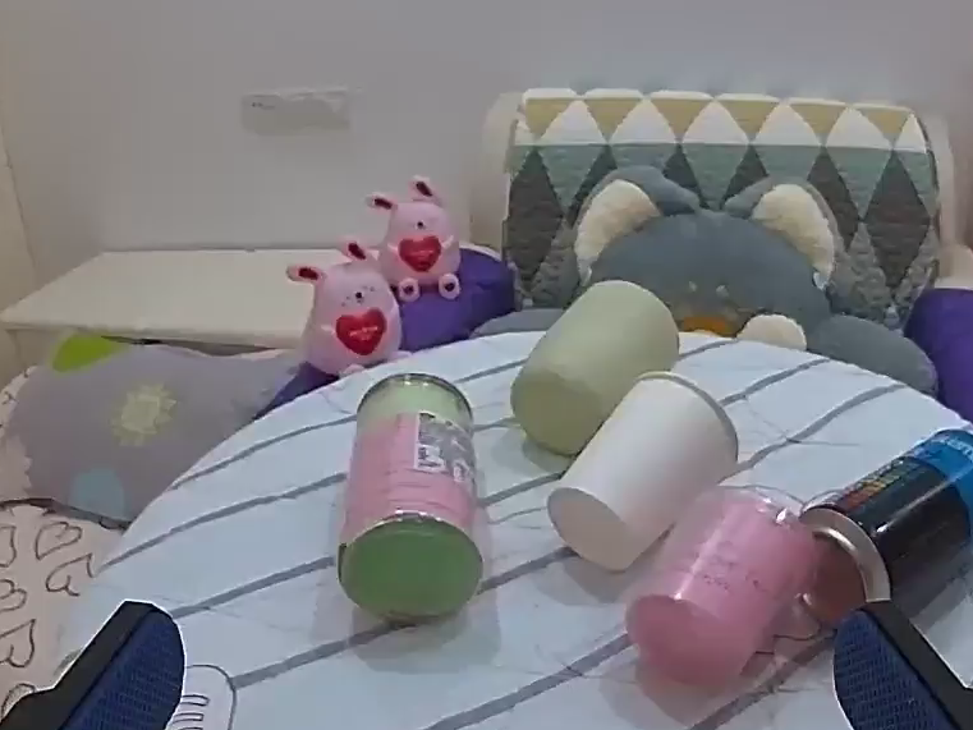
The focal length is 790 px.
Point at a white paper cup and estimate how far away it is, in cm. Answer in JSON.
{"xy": [665, 442], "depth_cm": 38.1}
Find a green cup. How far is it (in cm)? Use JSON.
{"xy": [616, 333], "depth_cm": 48.0}
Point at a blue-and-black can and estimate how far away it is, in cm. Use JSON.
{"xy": [907, 523], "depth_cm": 30.6}
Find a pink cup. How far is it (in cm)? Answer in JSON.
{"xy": [729, 569], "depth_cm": 30.0}
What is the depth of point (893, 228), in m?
1.03
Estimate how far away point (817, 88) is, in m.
1.18
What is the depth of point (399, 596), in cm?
34.8
